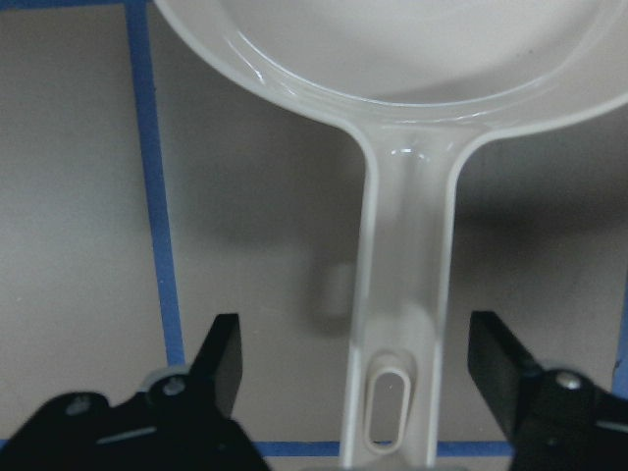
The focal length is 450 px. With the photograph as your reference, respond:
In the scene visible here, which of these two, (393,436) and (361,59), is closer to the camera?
(361,59)

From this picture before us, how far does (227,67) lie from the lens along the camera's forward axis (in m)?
0.17

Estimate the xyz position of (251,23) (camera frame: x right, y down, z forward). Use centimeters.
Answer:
(-2.7, -8.6, 18.5)

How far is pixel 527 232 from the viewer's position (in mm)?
222

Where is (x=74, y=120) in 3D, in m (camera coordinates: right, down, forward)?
(-0.121, -0.056, 0.224)

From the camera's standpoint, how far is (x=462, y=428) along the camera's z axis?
235 millimetres

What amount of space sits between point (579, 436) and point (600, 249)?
0.16 m

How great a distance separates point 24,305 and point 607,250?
29.9cm

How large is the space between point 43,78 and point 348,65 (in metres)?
0.15

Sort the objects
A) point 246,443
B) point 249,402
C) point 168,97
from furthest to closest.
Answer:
1. point 249,402
2. point 168,97
3. point 246,443

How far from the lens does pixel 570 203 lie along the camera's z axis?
0.718ft

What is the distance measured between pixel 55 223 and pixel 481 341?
211 millimetres

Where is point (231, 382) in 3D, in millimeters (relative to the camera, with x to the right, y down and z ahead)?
(-24, 40, 123)

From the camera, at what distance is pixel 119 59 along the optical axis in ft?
0.72

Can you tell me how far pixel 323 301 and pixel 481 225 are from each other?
87mm

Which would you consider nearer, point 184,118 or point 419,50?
point 419,50

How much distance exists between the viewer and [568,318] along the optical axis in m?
0.23

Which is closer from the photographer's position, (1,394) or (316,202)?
(316,202)

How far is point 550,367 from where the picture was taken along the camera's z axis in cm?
10.9

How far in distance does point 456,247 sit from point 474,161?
0.04 meters

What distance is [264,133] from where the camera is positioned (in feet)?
0.72

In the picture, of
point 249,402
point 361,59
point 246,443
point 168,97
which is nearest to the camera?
point 246,443

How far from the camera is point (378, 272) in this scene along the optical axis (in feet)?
0.55
